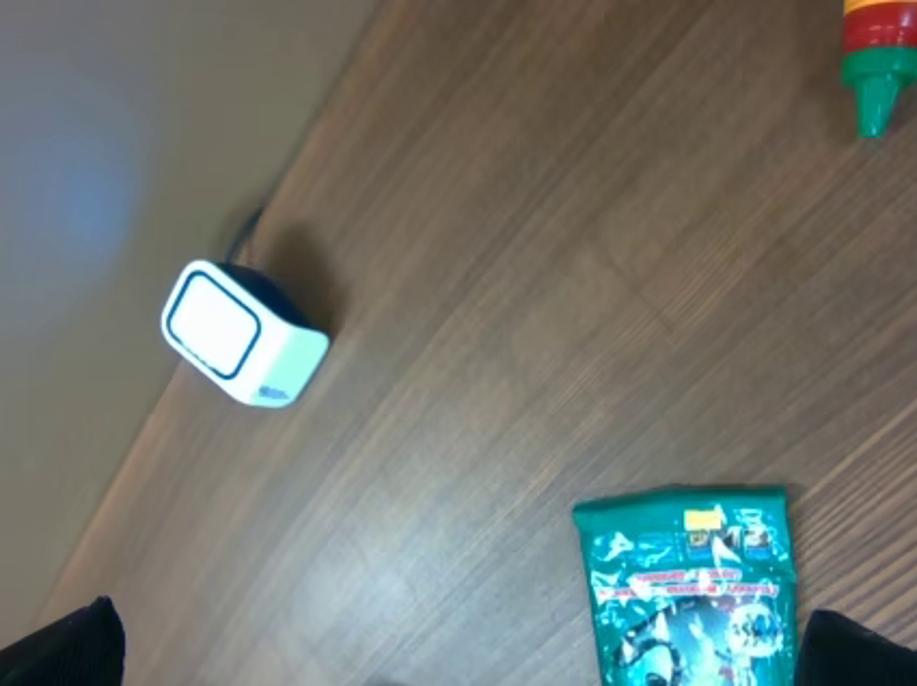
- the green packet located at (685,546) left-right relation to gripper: right
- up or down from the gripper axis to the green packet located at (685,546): down
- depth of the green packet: 45.5 cm
